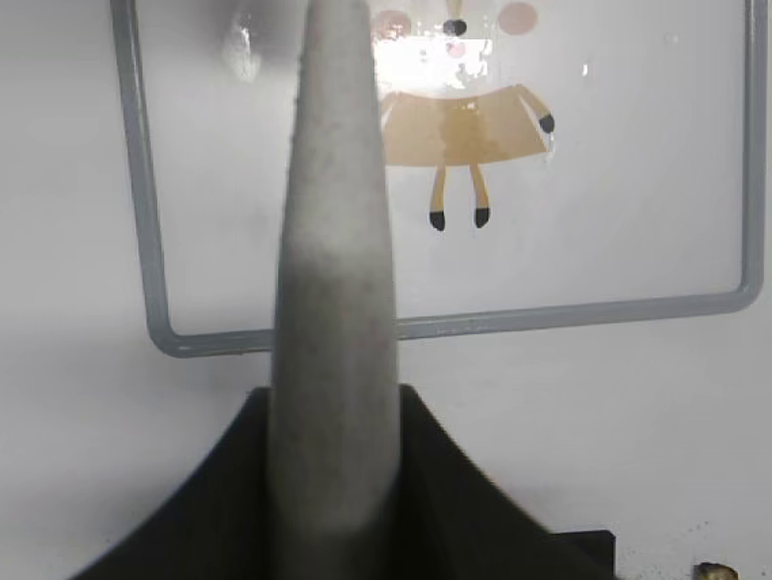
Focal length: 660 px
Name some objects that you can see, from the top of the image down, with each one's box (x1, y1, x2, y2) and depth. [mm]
white cutting board: [138, 0, 746, 334]; 236 mm
black plastic part: [555, 530, 616, 573]; 260 mm

